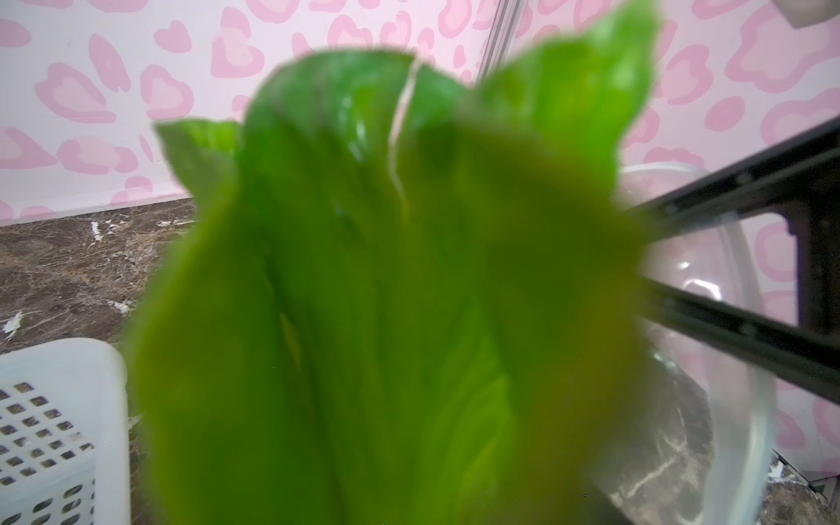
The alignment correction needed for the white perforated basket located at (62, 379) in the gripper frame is 22.4 cm to the left and 6.3 cm down.
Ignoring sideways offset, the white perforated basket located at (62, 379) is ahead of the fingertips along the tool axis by 8.0 cm.
